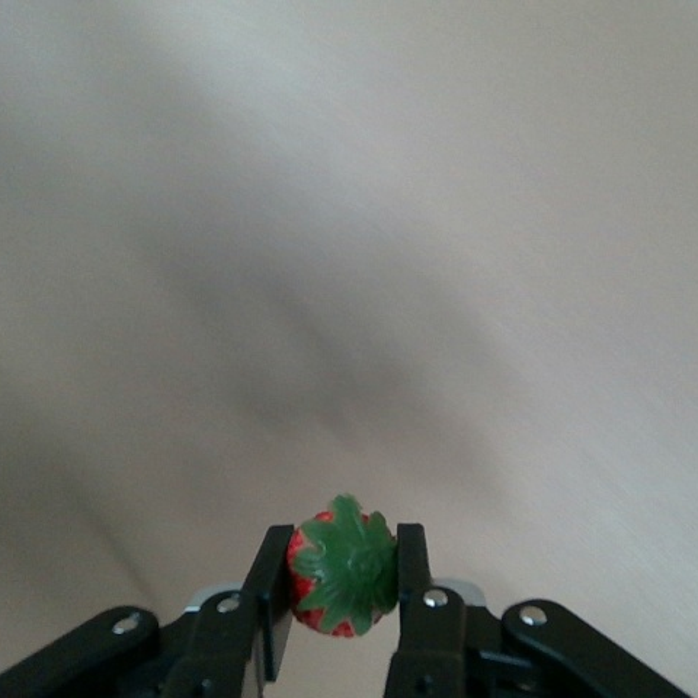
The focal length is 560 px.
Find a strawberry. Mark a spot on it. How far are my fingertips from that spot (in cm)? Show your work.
Where the fingertips would meet: at (346, 556), depth ≈ 16.4 cm
Strawberry: at (342, 551), depth ≈ 14.2 cm
Ahead = object depth − fingertip depth = 14.2 − 16.4 = -2.2 cm
Right of the fingertips ≈ 0.1 cm
Down from the fingertips ≈ -0.9 cm
Distance = √(ahead² + right² + down²) = √((-2.2)² + 0.1² + (-0.9)²) = 2.4 cm
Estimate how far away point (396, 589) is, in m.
0.146
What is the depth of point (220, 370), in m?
0.262
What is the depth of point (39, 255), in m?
0.282
